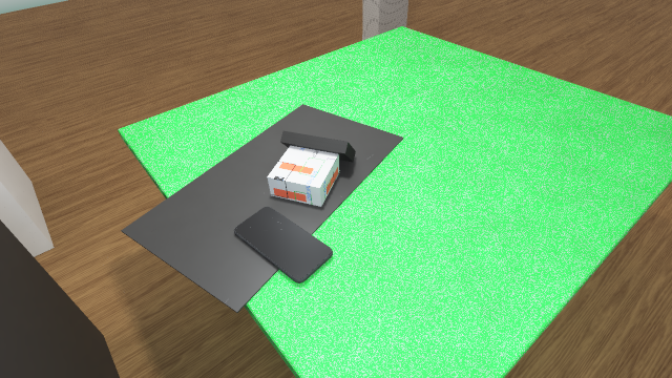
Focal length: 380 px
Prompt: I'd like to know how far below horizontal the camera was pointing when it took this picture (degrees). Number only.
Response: 42

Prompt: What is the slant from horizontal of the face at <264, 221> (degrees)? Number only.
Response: 0

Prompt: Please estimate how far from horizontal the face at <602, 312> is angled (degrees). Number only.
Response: 0

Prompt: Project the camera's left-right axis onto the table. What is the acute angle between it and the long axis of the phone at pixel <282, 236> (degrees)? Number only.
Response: 42

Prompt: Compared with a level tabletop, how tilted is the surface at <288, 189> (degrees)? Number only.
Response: 90

